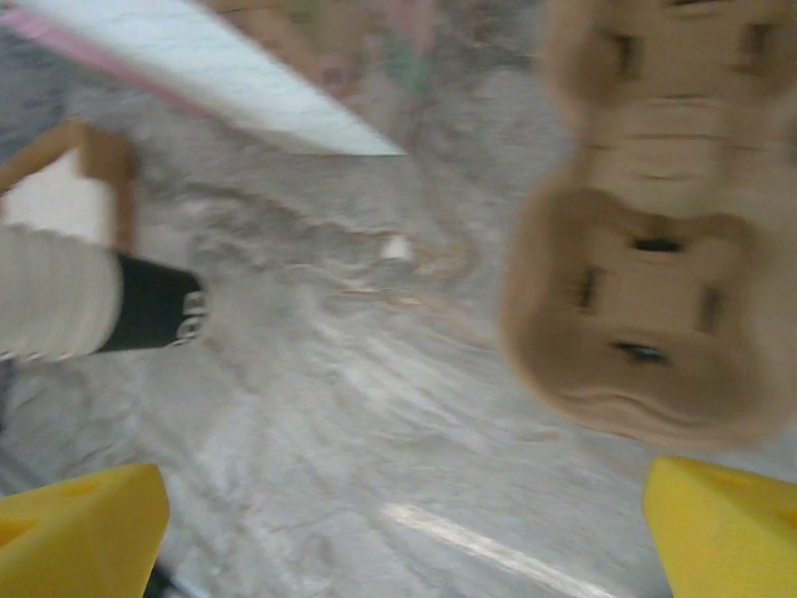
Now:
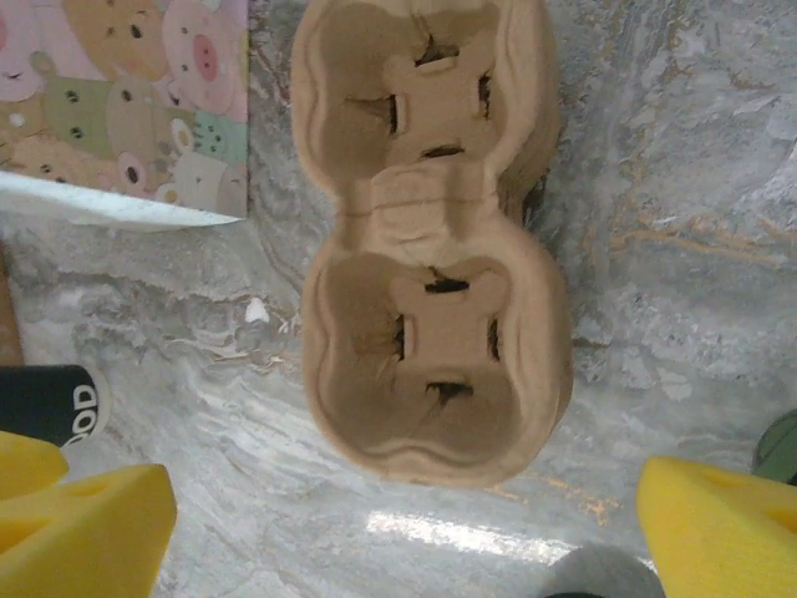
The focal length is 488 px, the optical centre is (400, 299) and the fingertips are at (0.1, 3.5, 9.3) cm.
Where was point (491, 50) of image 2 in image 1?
out of view
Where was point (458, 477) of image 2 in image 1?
[677, 438]
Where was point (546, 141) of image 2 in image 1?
out of view
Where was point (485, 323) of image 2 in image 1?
[698, 291]
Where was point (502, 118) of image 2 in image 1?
[788, 70]
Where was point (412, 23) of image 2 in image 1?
out of view
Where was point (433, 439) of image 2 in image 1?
[647, 393]
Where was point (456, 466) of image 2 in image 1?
[674, 425]
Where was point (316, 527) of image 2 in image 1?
[419, 478]
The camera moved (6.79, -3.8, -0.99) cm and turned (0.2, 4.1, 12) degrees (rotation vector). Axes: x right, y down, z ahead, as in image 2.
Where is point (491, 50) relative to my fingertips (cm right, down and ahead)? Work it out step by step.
Same point in image 1: out of view, so can't triangulate
Depth: about 21.7 cm
Right of the camera = (x - centre x) * depth / focal length = (491 - 400) * 21.7 / 488 = 4.0 cm
Down from the camera = (y - centre y) * depth / focal length = (50 - 299) * 21.7 / 488 = -11.1 cm
Offset = (right, down, depth) - fingertips = (4.0, -11.1, 21.7) - (0.1, 3.5, 9.3) = (3.9, -14.6, 12.4) cm
Between the fingers? no
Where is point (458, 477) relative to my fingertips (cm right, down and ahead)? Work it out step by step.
Same point in image 1: (677, 438)
Lens distortion: small
Without the rotation = (677, 438) rotated by (-0.2, -4.1, -12) degrees = (655, 380)
Parallax in x = 655 - 458 = 197 px
Pixels from centre = 655 - 400 = 255 px
Depth = (focal length * move right - pixels from centre * move ahead) / parallax = (488 * 6.79 - 255 * (-0.99)) / 197 = (3313.52 - (-252.45)) / 197 = 3565.97 / 197 = 18.1 cm
Right of the camera = (x - centre x) * depth / focal length = (458 - 400) * 18.1 / 488 = 2.2 cm
Down from the camera = (y - centre y) * depth / focal length = (477 - 299) * 18.1 / 488 = 6.6 cm
Offset = (right, down, depth) - fingertips = (2.2, 6.6, 18.1) - (0.1, 3.5, 9.3) = (2.1, 3.1, 8.8) cm
Between the fingers? no
